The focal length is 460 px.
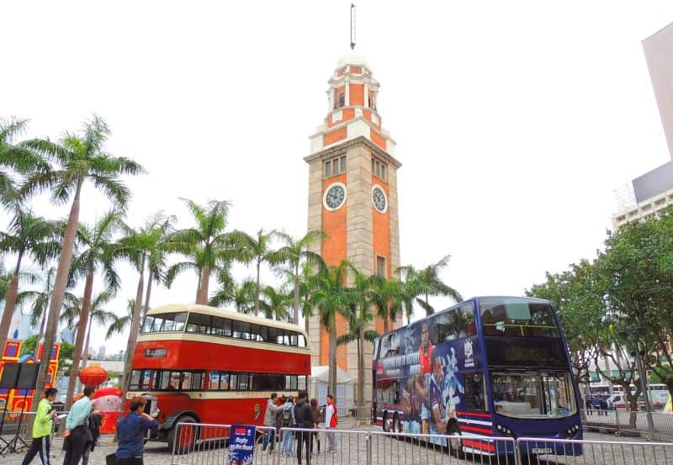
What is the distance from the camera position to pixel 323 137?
45.7 m

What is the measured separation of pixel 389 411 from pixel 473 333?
770 cm

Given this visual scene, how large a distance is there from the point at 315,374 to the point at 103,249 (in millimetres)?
16876

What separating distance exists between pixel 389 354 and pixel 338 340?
11.0 metres

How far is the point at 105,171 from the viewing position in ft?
56.5

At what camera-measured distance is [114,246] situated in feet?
67.8

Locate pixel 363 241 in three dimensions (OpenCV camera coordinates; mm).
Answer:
(2307, 781, 38938)

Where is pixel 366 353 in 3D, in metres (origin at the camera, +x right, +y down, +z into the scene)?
(2.36, 9.58, 36.50)

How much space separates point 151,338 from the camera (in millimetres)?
14312

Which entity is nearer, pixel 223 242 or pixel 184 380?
pixel 184 380

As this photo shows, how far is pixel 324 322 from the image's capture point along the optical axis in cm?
2738

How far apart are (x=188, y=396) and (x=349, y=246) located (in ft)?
86.2

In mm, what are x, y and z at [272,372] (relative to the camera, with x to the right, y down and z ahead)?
(-2384, 5173, 17094)

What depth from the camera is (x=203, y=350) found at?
14.4m

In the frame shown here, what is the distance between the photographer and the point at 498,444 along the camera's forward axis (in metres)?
8.56

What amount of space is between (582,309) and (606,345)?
1004cm

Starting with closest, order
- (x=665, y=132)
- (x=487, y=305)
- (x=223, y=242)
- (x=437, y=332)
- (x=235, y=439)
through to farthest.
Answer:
(x=665, y=132), (x=235, y=439), (x=487, y=305), (x=437, y=332), (x=223, y=242)

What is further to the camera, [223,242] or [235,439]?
[223,242]

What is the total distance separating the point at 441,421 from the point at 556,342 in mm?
4291

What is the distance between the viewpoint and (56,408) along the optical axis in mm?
25484

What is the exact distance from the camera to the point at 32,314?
37.7 meters

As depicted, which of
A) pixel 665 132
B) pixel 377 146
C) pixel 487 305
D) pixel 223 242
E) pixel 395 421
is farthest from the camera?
pixel 377 146

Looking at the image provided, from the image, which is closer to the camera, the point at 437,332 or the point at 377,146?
the point at 437,332
